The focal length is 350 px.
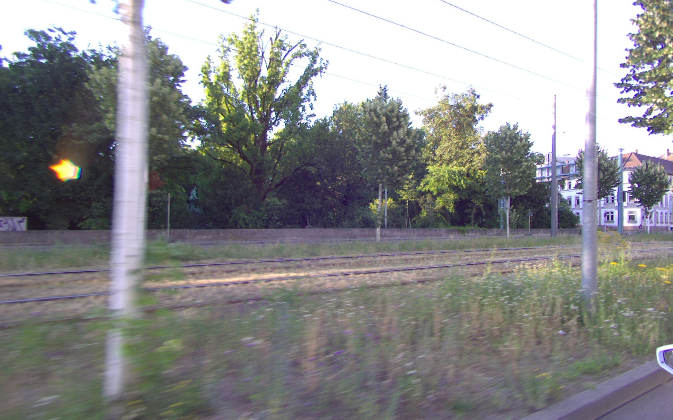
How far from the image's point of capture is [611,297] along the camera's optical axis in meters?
4.96

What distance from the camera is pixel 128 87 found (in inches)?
87.4

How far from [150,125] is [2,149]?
52.1 feet

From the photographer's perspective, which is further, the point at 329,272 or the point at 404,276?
the point at 329,272

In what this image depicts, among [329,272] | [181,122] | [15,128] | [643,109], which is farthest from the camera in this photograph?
[15,128]

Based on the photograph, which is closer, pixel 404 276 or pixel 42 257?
pixel 404 276

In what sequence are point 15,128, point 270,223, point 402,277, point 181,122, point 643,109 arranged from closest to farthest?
point 402,277 < point 643,109 < point 181,122 < point 15,128 < point 270,223

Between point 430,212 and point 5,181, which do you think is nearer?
point 5,181

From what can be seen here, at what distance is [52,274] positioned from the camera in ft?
24.5

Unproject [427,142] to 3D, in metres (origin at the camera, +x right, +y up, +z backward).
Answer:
(11.66, 8.81, -45.45)

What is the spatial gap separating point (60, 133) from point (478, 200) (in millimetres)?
37006

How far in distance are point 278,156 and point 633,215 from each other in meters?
77.5

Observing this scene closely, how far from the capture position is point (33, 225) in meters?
21.8

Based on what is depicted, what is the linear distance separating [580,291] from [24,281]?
30.1 ft

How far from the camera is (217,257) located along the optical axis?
32.4ft

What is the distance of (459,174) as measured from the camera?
38.5 meters

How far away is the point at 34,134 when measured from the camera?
1935 cm

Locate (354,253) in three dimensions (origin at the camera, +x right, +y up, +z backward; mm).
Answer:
(546, -1374, -12112)

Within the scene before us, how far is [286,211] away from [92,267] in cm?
1870

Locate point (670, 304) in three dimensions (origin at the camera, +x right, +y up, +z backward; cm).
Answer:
(517, -138, -539)

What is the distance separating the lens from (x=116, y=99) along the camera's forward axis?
88.5 inches

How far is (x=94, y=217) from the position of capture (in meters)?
20.6

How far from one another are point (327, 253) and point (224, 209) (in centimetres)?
1543
